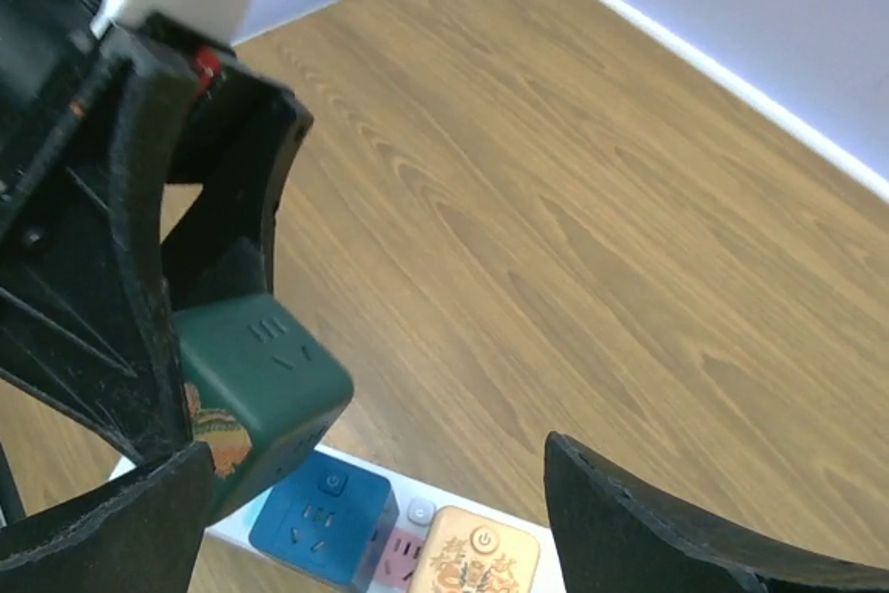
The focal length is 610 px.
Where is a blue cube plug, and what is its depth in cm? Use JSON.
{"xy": [327, 518], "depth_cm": 31.4}
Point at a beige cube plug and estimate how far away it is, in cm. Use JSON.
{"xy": [473, 579], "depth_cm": 29.7}
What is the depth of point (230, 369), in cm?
18.8
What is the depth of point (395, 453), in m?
0.42
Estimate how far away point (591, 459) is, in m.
0.12
